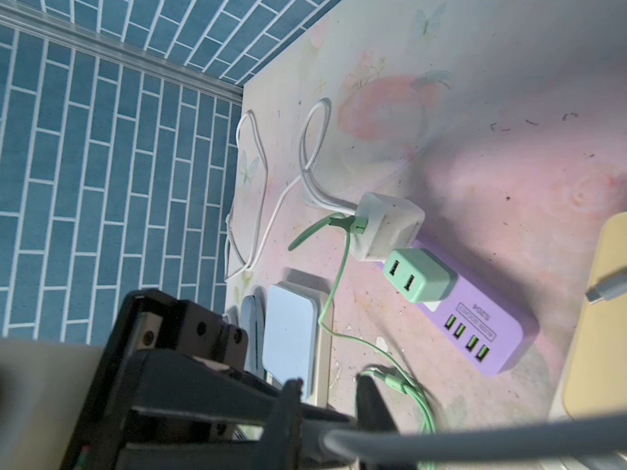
Sorting by position in the frame with the highest in the image listed first, which of the square white charger block located at column 297, row 345 or the plug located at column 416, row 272 comes first?
=> the plug
If a ripple spread out evenly in all directions from the camera, which object would it pass second, the square white charger block located at column 297, row 345 or the plug?
=> the square white charger block
Which direction of camera yaw, right or left, would bring the purple USB hub closer to the middle of the image?
=> right
If this photo were rotated 180 degrees, which would then sit nearer the top edge, the square white charger block located at column 297, row 345 or the plug?
=> the square white charger block
Is a small leftward camera yaw a good way to centre the plug?
=> no
In standard image pixel coordinates, would the check x(the square white charger block located at column 297, row 345) < x(the plug) pass?
=> yes
